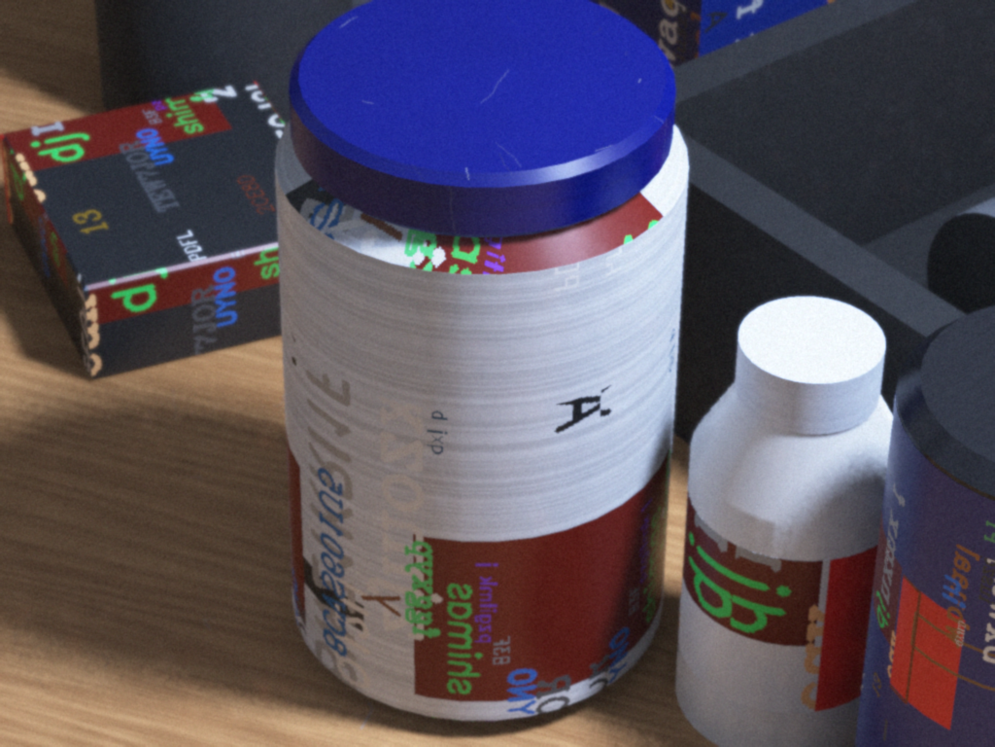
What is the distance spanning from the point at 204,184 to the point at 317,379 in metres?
0.175

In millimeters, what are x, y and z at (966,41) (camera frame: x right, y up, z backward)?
(125, 88, -784)

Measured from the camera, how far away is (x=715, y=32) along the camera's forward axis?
791mm

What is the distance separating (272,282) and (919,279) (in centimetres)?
17.3

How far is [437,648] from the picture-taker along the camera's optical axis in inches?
24.92

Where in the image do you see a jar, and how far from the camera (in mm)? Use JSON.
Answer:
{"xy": [479, 348], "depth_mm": 584}

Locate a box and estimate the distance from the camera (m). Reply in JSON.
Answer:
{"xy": [154, 225], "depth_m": 0.756}

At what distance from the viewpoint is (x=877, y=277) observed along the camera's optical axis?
661mm

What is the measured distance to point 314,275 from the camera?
594 mm

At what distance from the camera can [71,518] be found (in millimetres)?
708

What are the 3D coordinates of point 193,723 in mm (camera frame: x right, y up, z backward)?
(-67, -77, -651)

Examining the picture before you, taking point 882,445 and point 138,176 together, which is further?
point 138,176

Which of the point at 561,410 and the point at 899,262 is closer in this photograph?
the point at 561,410

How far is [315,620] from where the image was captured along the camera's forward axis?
25.73 inches

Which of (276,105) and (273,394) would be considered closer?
(273,394)

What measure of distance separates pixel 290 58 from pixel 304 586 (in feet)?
0.718

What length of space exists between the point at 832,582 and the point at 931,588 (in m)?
0.061

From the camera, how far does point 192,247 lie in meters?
0.748

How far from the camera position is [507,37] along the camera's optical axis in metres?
0.607
